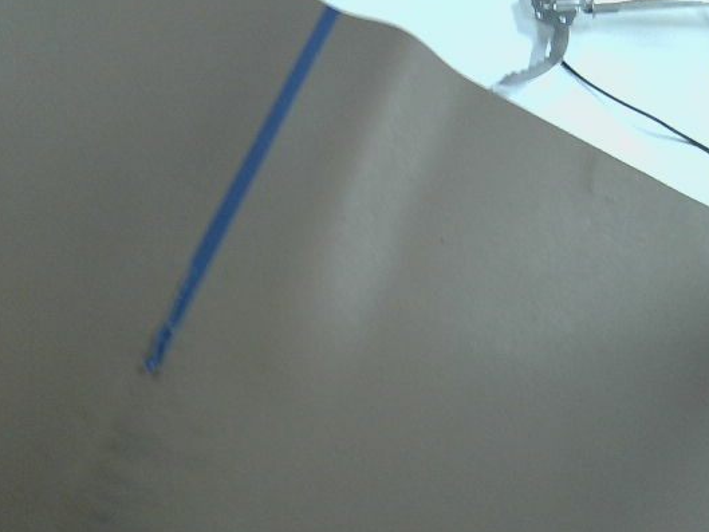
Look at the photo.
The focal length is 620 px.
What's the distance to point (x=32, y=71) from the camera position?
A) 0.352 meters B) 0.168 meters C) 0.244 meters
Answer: A
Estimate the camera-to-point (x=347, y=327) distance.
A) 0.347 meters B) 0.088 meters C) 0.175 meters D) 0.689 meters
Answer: A
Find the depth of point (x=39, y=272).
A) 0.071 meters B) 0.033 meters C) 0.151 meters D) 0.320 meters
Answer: D
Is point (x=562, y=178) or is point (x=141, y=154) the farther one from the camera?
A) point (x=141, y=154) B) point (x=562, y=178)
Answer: B
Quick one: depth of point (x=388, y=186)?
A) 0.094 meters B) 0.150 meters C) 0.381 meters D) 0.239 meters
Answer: C
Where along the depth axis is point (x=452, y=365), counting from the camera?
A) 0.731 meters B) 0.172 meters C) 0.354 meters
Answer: C
